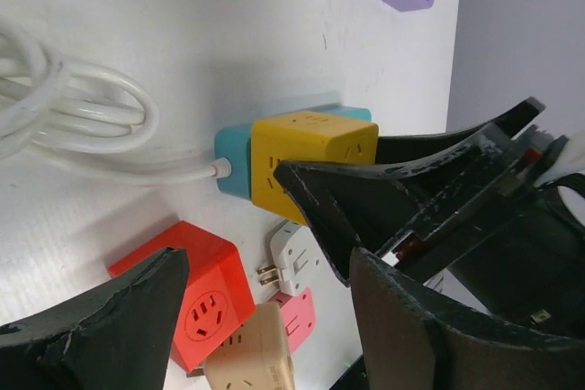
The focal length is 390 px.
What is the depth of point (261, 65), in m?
0.286
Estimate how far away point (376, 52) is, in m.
0.393
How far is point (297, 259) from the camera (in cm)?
34.4
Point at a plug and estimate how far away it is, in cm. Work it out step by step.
Location: (248, 366)
Edges: (204, 368), (288, 349)
Size in pixels = √((288 − 204)² + (368 − 349)²) = 86 px
Actual size ≈ 5.9 cm
Depth = focal length × actual size / size in pixels = 390 × 5.9 / 86 = 26.8 cm
